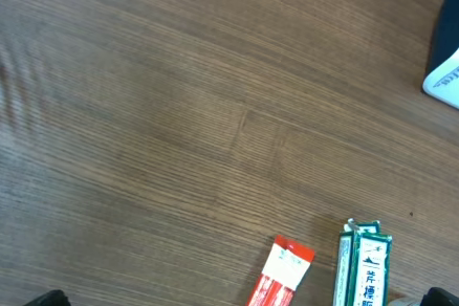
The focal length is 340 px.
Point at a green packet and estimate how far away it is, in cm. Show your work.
Location: (365, 246)
Edges: (334, 291), (385, 297)
Apparent size = √((385 - 334)² + (297 - 291)²) = 51 px
Actual size ≈ 3.7 cm
Depth = focal length · actual size / apparent size = 340 · 3.7 / 51 = 24.7 cm
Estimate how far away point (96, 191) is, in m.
0.238
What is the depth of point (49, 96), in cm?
24.1
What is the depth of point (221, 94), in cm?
27.5
